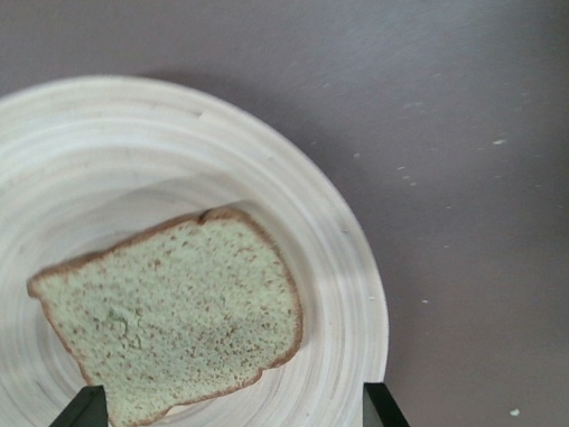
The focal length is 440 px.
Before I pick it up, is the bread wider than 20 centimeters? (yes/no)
no
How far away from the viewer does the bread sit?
25.6 centimeters
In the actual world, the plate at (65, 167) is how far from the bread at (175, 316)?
10.5 centimeters
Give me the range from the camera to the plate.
24.1 centimeters
